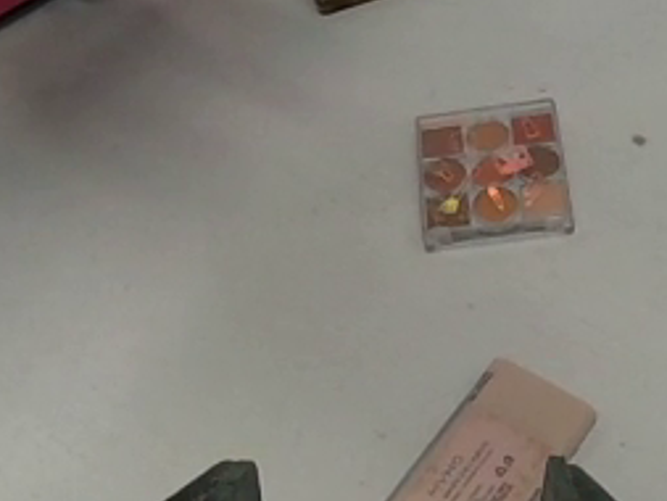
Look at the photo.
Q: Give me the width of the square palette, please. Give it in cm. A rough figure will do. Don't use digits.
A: Seven centimetres.
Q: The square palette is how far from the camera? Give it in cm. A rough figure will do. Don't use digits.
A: Forty-six centimetres.
